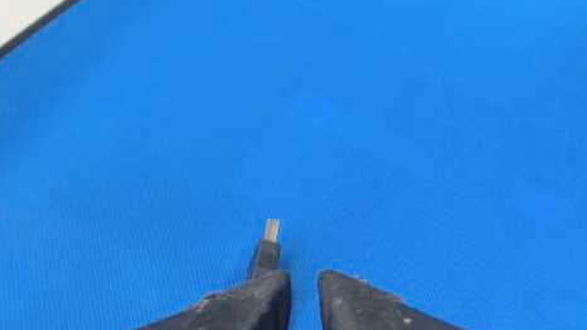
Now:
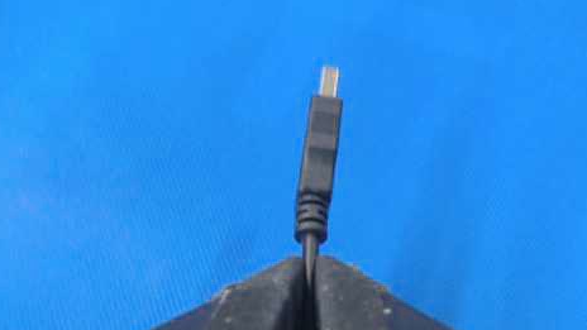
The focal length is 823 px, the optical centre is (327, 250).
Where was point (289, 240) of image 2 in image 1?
hidden
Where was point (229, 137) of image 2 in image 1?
[241, 201]
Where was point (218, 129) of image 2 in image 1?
[233, 193]
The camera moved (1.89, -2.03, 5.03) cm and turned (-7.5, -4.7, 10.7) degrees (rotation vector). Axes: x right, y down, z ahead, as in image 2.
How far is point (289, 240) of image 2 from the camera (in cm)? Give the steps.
In image 1: hidden, so can't triangulate
Depth by eye ≈ 26.0 cm
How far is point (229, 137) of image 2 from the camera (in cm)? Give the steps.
In image 1: (241, 201)
Lens distortion: small
With the camera's turn undone = (241, 201) rotated by (7.5, 4.7, -10.7) degrees = (290, 103)
Parallax in x = 290 - 229 = 61 px
Pixels from centre = 290 - 327 = -37 px
Depth = (focal length × move right - pixels from centre × move ahead) / parallax = (823 × 1.89 - (-37) × 5.03) / 61 = (1555.47 - (-186.11)) / 61 = 1741.58 / 61 = 28.6 cm
